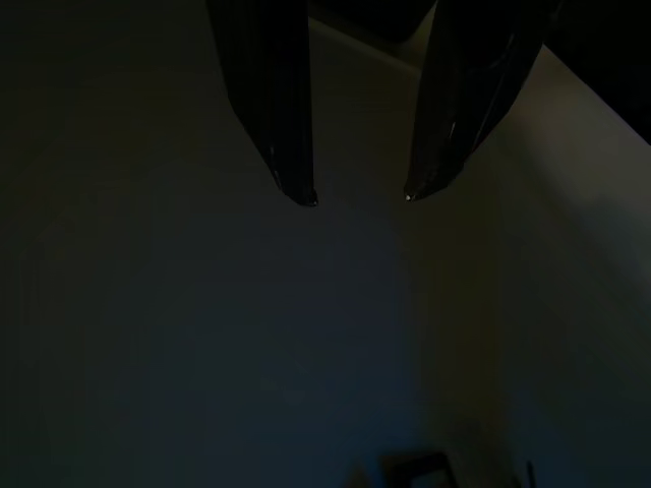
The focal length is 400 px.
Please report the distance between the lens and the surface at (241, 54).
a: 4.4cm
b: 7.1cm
b
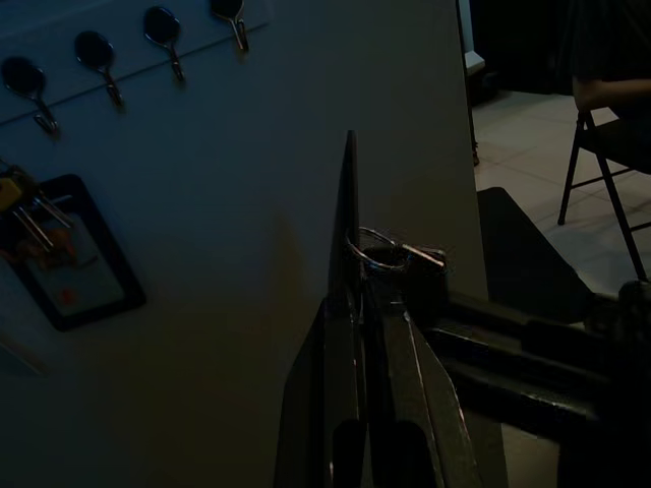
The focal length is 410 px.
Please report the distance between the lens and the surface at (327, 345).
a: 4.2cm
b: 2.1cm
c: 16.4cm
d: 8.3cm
d
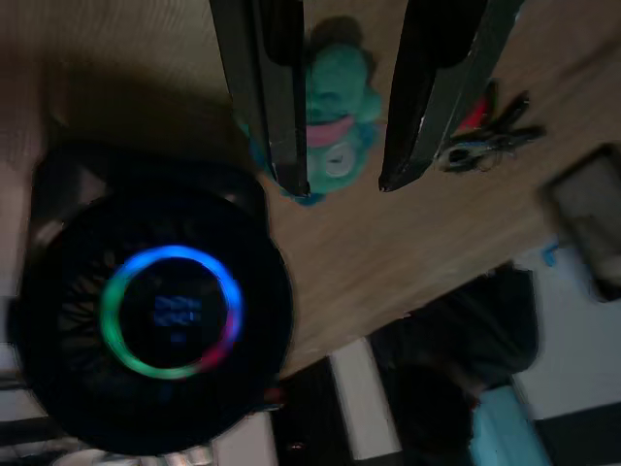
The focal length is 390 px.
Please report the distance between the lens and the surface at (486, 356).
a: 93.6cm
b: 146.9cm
a
